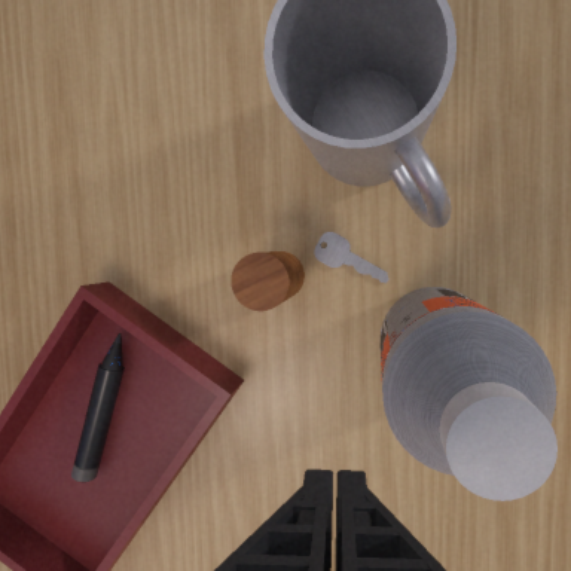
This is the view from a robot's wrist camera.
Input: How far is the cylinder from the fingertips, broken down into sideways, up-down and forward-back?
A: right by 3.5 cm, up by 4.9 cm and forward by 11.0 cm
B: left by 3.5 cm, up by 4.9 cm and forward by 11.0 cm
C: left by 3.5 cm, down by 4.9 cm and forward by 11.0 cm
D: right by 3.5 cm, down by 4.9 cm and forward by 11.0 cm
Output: B
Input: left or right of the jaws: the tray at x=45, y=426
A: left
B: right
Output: A
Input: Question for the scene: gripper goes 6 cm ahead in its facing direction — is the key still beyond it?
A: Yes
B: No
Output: A
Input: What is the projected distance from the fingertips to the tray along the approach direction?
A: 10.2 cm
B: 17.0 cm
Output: B
